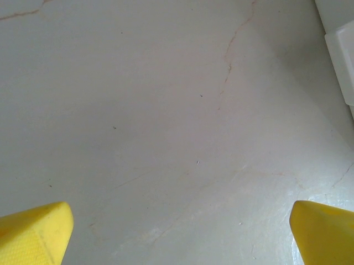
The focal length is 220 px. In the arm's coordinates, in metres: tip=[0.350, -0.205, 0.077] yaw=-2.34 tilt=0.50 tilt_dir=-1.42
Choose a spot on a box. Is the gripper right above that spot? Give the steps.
Box: pixel (341, 55)
Going straight down, the gripper lands at: (154, 179)
Gap right in the picture ~ 0.101 m
Gap up in the picture ~ 0.077 m
Picture right, in the arm's axes = (cos(yaw), sin(yaw)) = (cos(-2.34), sin(-2.34)) = (-0.696, -0.718)
Picture up, in the arm's axes = (-sin(yaw), cos(yaw)) = (0.718, -0.696)
Move = gap right * picture right + gap up * picture up = 0.101 * (-0.696, -0.718) + 0.077 * (0.718, -0.696) = (-0.015, -0.126) m
Target = tip + move = (0.350, -0.205) + (-0.015, -0.126) = (0.335, -0.331) m
Length of the move = sqrt((-0.015)**2 + (-0.126)**2) = 0.127 m
Lined up (within 0.02 m)? 0.127 >= 0.02, so no
